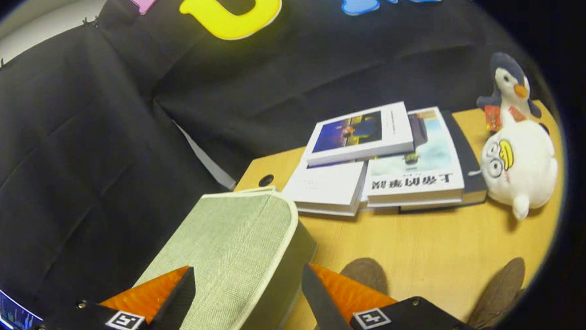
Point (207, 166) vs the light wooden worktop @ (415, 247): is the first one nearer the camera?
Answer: No.
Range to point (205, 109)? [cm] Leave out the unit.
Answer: 80.0
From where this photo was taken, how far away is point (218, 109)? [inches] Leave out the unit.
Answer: 31.1
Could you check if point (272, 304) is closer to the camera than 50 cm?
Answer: Yes.
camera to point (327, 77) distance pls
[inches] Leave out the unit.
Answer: 23.5
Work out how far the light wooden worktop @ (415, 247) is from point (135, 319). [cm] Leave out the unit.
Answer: 35.6
